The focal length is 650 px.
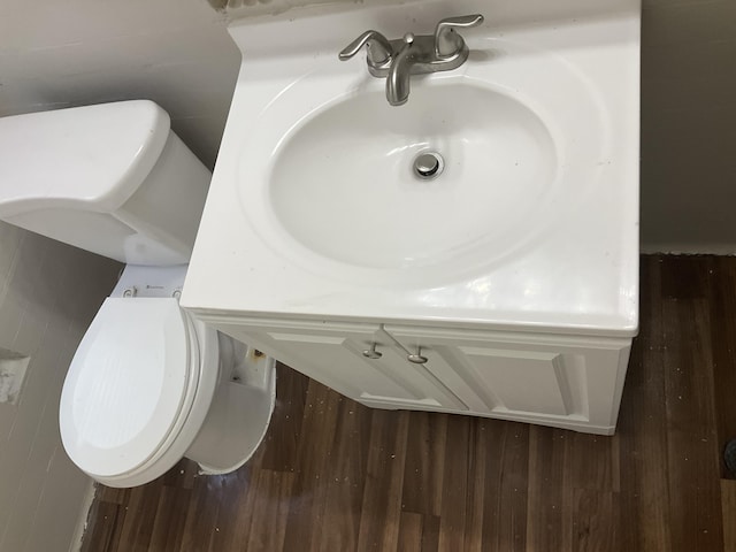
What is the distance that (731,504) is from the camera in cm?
134

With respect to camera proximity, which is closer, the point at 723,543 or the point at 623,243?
the point at 623,243

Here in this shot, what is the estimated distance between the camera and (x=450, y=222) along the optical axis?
0.95 metres

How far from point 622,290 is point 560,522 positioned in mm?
882

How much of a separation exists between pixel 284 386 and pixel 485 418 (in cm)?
54

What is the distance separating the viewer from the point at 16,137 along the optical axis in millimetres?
1251

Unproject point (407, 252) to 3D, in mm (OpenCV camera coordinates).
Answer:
(58, -34, 941)

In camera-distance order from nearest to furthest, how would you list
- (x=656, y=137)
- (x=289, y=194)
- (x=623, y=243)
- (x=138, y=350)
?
(x=623, y=243)
(x=289, y=194)
(x=656, y=137)
(x=138, y=350)

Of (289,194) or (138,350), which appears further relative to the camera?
(138,350)

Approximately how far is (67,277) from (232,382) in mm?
539

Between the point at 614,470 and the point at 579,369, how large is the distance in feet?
2.07

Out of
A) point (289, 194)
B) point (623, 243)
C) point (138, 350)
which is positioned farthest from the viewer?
point (138, 350)

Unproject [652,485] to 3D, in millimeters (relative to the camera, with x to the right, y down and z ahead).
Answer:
(614, 453, 1395)

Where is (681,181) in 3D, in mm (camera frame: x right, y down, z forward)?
(625, -189, 1290)

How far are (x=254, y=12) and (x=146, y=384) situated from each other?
2.57ft

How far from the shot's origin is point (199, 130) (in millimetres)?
1452

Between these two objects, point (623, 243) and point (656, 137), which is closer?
point (623, 243)

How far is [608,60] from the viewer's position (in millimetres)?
864

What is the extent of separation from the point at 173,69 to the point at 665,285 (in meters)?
1.20

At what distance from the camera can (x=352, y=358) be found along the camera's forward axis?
3.54ft

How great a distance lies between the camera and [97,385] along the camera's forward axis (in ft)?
4.64

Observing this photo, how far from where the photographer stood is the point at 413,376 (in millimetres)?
1159

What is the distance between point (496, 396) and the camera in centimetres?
122
